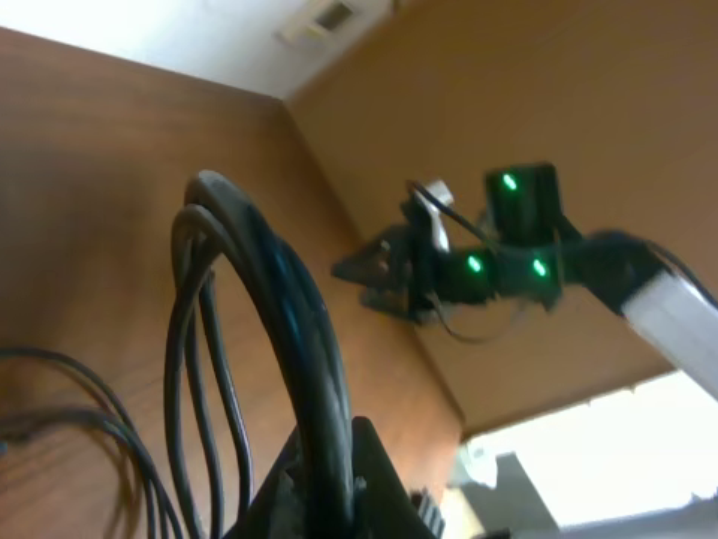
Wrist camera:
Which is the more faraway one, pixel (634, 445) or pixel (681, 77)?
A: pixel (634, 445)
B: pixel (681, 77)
A
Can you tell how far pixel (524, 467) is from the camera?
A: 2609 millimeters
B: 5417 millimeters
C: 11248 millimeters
A
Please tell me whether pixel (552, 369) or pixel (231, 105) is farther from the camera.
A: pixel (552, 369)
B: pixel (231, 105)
A
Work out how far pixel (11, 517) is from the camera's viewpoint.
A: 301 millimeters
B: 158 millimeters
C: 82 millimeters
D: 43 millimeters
A
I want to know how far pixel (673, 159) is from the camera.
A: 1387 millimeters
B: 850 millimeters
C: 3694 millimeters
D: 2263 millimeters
B
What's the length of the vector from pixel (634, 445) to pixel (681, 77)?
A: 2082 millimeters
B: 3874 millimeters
A
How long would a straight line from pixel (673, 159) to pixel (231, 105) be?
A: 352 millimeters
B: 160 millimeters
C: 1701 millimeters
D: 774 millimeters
D
